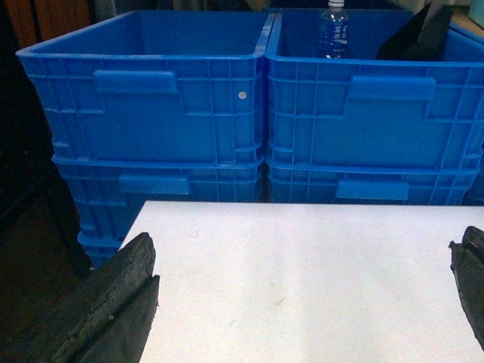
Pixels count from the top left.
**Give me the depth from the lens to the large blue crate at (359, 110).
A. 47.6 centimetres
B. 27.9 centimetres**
A

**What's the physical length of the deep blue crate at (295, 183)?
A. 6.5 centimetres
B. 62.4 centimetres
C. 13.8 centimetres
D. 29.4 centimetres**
D

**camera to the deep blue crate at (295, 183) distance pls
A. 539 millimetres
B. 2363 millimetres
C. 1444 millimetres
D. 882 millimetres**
A

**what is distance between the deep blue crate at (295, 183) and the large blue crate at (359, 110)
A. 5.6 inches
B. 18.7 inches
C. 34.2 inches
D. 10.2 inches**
A

